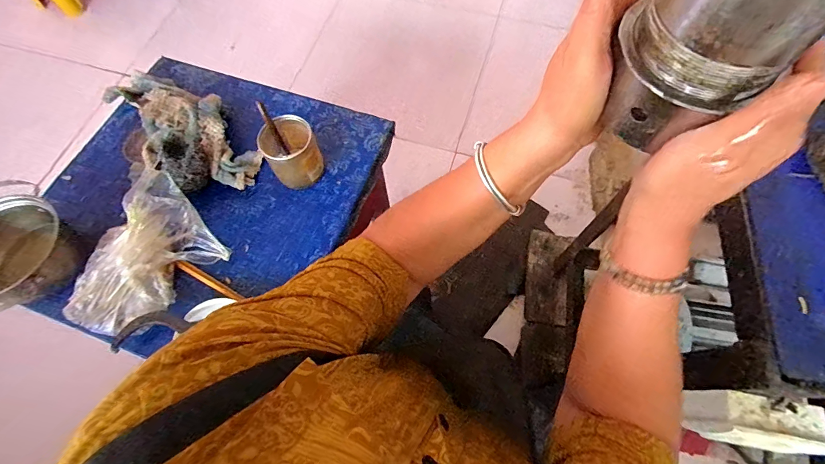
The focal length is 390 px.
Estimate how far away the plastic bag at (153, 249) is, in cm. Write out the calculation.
Endpoints: (64, 317), (196, 209)
True size ≈ 24.8 cm
Size in the image = √((196 - 64)² + (317 - 209)²) = 171 px
Depth = focal length · true size / size in the image = 390 · 24.8 / 171 = 56.6 cm
